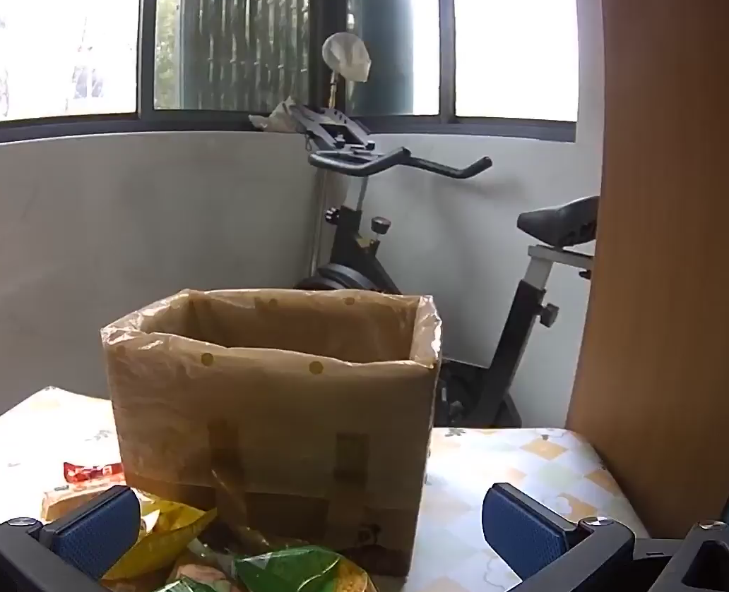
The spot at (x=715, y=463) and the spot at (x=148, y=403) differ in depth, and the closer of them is the spot at (x=148, y=403).
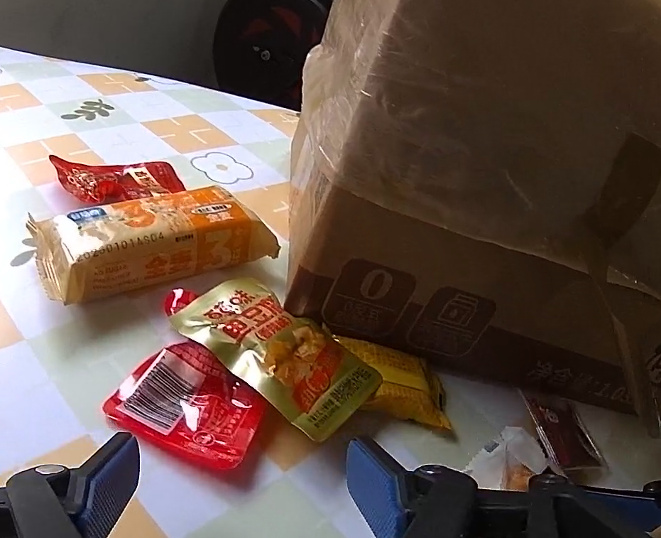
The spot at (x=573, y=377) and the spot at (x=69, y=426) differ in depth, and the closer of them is the spot at (x=69, y=426).
